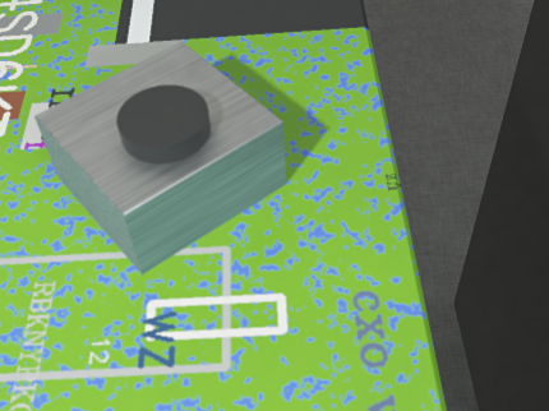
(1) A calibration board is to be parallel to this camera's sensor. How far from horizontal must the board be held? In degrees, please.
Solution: 41°.
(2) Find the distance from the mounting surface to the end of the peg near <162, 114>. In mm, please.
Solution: 8 millimeters.
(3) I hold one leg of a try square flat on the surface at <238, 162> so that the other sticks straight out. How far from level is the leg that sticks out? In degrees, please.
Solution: 0°.
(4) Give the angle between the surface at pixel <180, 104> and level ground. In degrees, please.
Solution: 0°.
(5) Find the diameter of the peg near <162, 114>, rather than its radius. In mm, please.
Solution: 32 millimeters.
